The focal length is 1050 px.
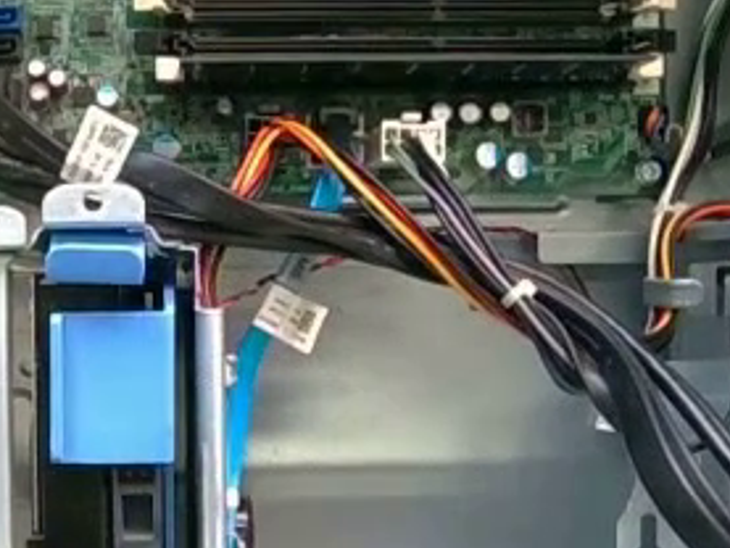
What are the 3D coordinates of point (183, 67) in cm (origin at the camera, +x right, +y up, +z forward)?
(-5.2, 5.9, 29.3)

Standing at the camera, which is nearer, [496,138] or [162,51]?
[162,51]

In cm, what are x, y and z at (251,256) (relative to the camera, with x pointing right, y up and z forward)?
(-3.1, 0.5, 27.9)

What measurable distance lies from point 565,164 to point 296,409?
114 mm

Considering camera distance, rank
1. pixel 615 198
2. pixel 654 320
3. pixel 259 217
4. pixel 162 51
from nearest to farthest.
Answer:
1. pixel 259 217
2. pixel 162 51
3. pixel 654 320
4. pixel 615 198

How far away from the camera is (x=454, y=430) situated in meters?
0.347

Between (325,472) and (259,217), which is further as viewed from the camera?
(325,472)

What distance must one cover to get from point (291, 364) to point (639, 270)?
0.379ft

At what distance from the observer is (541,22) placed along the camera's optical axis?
1.086ft

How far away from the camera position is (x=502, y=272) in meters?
0.275

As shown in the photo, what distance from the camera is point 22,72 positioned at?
0.304 meters

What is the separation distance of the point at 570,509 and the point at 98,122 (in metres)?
0.206

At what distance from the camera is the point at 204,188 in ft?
0.816

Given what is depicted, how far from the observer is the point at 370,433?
1.121 feet

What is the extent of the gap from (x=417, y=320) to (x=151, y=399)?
17.8cm

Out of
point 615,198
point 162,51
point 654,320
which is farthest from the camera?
point 615,198

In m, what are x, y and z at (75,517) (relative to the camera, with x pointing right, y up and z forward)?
(-0.051, -0.043, 0.177)

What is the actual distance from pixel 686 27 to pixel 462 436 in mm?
148

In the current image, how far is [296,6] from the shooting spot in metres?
0.314

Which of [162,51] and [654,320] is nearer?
[162,51]

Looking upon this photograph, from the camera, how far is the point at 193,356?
18.7 cm

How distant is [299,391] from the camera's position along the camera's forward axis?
33.7 cm

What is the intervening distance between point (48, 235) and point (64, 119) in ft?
0.470
